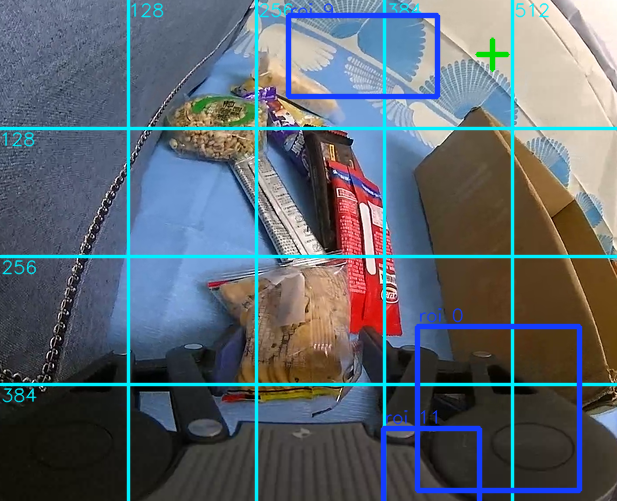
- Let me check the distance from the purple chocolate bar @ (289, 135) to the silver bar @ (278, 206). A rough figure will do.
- 3 inches
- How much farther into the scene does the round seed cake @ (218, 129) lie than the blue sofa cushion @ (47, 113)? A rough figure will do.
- 7 inches
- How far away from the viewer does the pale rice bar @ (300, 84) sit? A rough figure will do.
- 13 inches
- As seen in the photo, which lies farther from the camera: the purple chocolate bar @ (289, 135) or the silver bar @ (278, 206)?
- the purple chocolate bar
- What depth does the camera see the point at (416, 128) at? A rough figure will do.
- 21 inches
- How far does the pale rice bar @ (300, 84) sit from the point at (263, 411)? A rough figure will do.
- 13 inches
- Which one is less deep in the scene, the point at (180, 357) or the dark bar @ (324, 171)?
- the point at (180, 357)
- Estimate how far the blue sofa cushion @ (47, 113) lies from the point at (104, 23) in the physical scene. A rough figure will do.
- 2 inches
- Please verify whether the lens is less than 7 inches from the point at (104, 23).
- yes
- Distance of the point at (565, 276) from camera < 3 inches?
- no
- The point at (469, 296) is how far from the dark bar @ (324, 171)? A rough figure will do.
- 7 inches
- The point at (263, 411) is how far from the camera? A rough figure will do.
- 6 inches
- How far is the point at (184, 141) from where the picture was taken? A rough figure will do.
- 9 inches
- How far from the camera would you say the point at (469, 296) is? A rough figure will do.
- 11 inches
